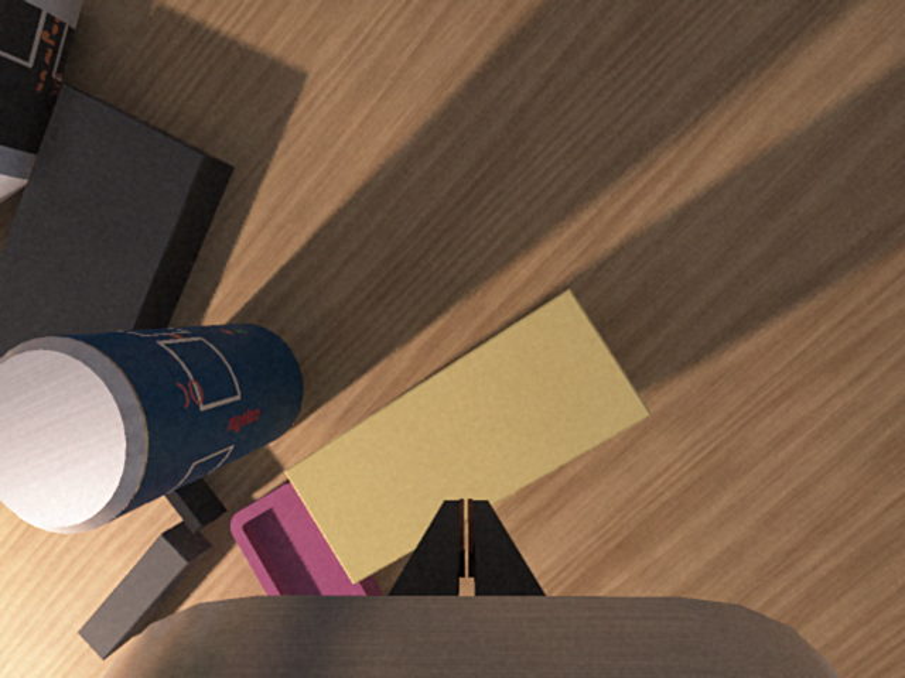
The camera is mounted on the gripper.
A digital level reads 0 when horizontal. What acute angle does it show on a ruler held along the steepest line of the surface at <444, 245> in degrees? 0
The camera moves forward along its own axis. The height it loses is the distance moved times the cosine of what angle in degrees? 11
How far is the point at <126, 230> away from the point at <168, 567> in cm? 17.4
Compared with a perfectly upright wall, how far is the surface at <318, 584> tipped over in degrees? 90
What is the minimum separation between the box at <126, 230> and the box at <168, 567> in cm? 6.5
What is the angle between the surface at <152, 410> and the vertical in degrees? 0
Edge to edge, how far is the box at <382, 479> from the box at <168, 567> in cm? 10.1
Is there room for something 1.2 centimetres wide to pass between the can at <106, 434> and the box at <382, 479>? yes
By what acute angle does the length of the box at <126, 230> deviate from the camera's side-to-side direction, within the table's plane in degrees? 63
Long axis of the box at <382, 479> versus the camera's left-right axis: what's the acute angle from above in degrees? 33
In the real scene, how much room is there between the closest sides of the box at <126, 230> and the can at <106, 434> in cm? 2.3
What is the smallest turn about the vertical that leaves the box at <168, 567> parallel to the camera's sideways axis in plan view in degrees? 48
